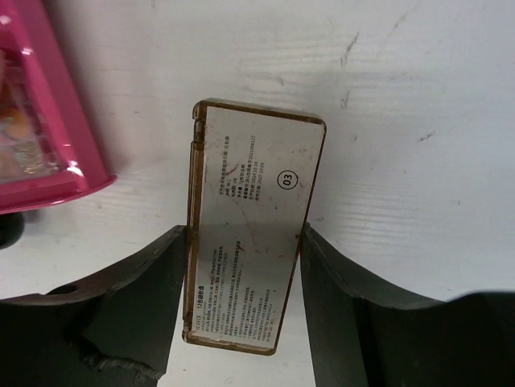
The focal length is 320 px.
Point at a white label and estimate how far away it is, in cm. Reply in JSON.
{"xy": [260, 157], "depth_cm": 12.5}
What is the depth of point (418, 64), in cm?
15.4
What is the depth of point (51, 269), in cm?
23.1
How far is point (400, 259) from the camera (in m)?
0.18
